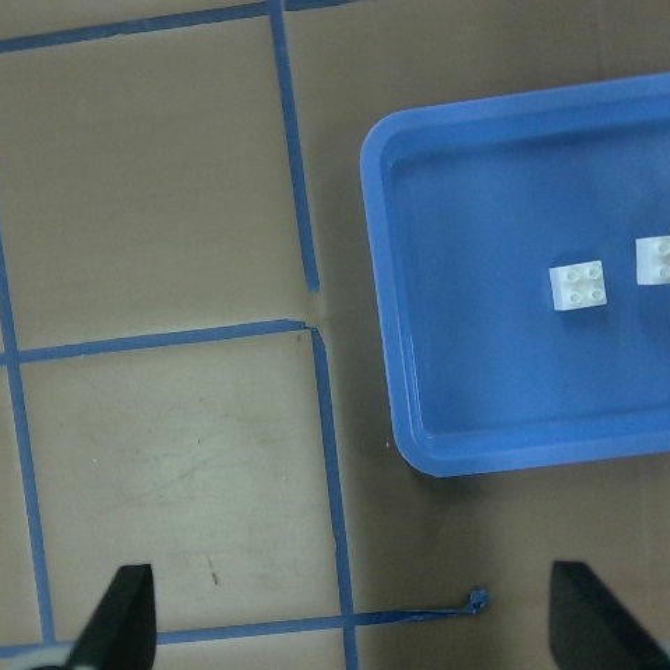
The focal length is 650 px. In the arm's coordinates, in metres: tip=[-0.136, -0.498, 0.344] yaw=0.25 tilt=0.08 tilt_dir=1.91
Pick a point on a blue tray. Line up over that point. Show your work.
Blue tray: pixel (492, 191)
Going straight down, the gripper lands at: (328, 397)
Offset right in the image ≈ 0.128 m
Offset up in the image ≈ 0.154 m
Image right, in the arm's axes = (cos(yaw), sin(yaw)) = (cos(0.25), sin(0.25)) = (0.969, 0.247)
Image up, in the arm's axes = (-sin(yaw), cos(yaw)) = (-0.247, 0.969)
Move = offset right * image right + offset up * image up = 0.128 * (0.969, 0.247) + 0.154 * (-0.247, 0.969) = (0.086, 0.181) m
Goal = tip + move = (-0.136, -0.498) + (0.086, 0.181) = (-0.050, -0.317) m
Distance to move = sqrt(0.086^2 + 0.181^2) = 0.200 m
Lined up before the move (within 0.02 m)? 0.200 >= 0.02, so no
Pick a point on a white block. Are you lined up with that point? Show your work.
White block: pixel (578, 286)
Going straight down, the gripper lands at: (328, 397)
Offset right in the image ≈ 0.185 m
Offset up in the image ≈ 0.080 m
Image right, in the arm's axes = (cos(yaw), sin(yaw)) = (cos(0.25), sin(0.25)) = (0.969, 0.247)
Image up, in the arm's axes = (-sin(yaw), cos(yaw)) = (-0.247, 0.969)
Move = offset right * image right + offset up * image up = 0.185 * (0.969, 0.247) + 0.080 * (-0.247, 0.969) = (0.160, 0.123) m
Goal = tip + move = (-0.136, -0.498) + (0.160, 0.123) = (0.024, -0.375) m
Distance to move = sqrt(0.160^2 + 0.123^2) = 0.202 m
Lined up (within 0.02 m)? 0.202 >= 0.02, so no
